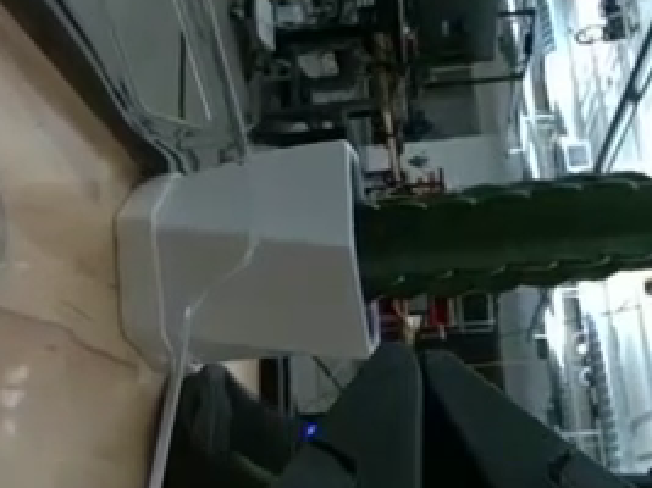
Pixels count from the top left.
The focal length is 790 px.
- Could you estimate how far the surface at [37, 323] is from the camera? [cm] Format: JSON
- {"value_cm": 37.3}
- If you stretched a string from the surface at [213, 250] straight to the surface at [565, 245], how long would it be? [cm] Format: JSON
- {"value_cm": 20.2}
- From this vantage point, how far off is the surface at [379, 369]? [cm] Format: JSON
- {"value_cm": 9.5}
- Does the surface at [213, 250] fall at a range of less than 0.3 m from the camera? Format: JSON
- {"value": false}
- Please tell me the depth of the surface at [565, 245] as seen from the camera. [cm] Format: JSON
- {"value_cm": 45.1}
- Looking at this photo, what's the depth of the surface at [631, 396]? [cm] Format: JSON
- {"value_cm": 433.7}
